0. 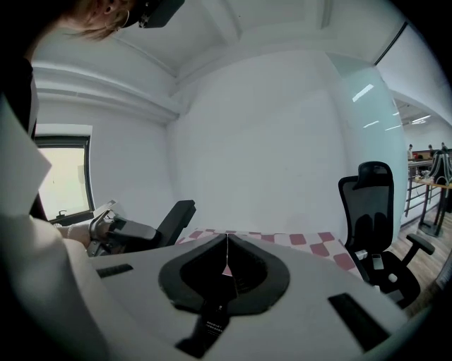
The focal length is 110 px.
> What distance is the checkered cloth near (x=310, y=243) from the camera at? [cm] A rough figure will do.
35
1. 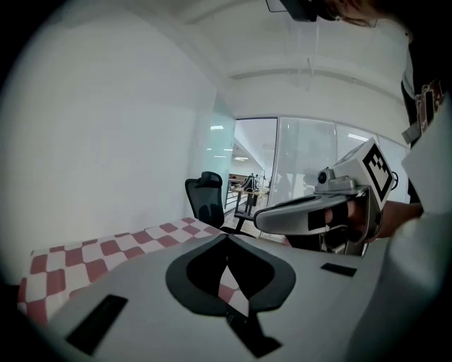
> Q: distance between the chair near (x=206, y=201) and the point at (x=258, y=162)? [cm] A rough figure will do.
165
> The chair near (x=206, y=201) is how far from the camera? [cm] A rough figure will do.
110
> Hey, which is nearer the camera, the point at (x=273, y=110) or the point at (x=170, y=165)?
point at (x=170, y=165)
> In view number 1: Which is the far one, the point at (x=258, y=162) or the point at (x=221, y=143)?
point at (x=258, y=162)
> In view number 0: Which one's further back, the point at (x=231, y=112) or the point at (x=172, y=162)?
point at (x=172, y=162)
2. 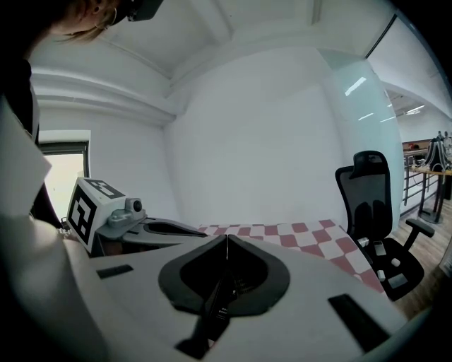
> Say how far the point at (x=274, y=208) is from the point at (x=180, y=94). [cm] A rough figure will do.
193
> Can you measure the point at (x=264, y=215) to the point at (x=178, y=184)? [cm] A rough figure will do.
119
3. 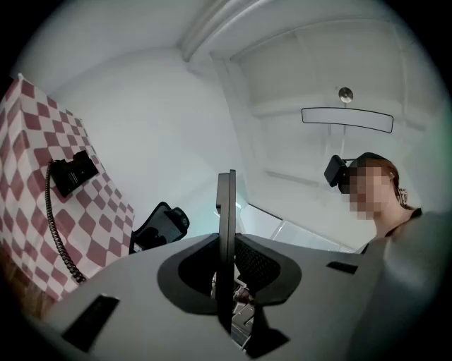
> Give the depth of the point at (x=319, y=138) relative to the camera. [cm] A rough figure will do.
134
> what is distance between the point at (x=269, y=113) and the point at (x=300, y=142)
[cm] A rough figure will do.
77
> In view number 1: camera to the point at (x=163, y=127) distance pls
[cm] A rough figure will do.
89
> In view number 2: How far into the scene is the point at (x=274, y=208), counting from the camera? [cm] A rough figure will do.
104
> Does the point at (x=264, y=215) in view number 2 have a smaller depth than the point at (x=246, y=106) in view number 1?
yes
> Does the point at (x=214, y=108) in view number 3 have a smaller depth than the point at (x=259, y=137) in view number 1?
yes
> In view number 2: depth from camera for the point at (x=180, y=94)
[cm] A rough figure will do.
123
